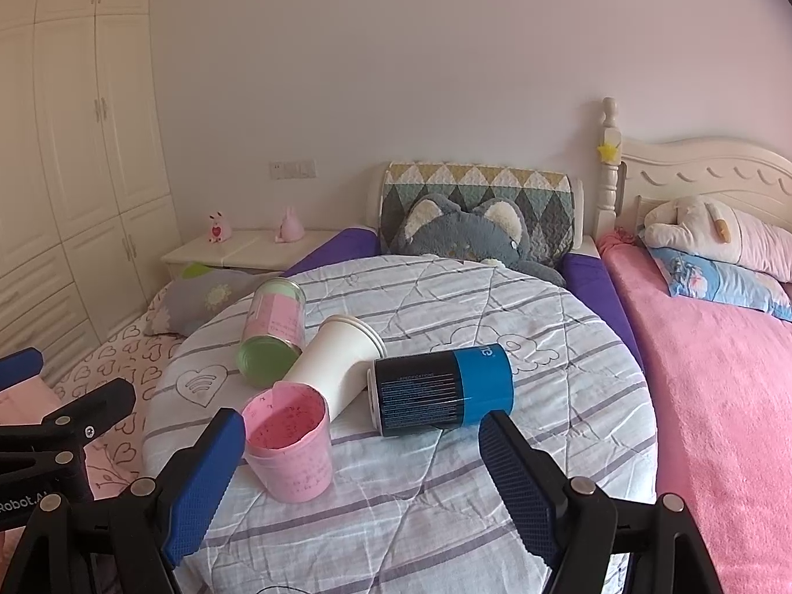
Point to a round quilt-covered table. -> column 425, row 562
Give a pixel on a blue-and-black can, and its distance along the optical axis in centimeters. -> column 442, row 385, 26 cm
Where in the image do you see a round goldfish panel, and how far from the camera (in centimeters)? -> No round goldfish panel in view, so I can't say.
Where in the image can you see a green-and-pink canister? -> column 274, row 333
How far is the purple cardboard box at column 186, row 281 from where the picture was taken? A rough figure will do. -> I can't answer that: there isn't a purple cardboard box in the photo.
